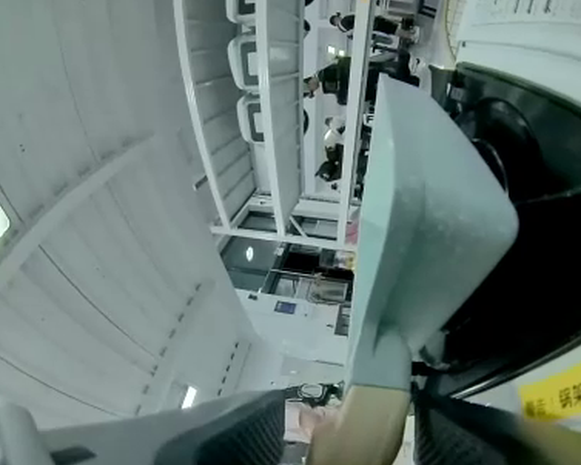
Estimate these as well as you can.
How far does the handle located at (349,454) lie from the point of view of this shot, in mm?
roughly 49 mm
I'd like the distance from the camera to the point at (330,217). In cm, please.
roughly 540.4 cm
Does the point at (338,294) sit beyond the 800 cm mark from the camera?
no
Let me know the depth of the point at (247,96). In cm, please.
roughly 134.4 cm
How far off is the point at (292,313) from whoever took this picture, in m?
roughly 4.612 m
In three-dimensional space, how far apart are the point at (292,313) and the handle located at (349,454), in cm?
roughly 482.4 cm
